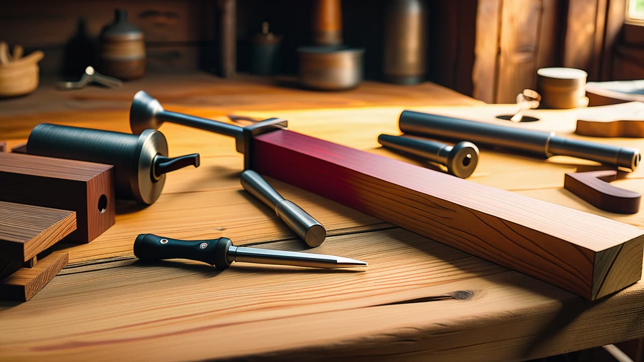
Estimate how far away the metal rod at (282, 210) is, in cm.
71.4
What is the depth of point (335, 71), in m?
1.651
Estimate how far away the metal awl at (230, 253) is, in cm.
60.6
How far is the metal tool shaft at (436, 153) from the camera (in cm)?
87.9
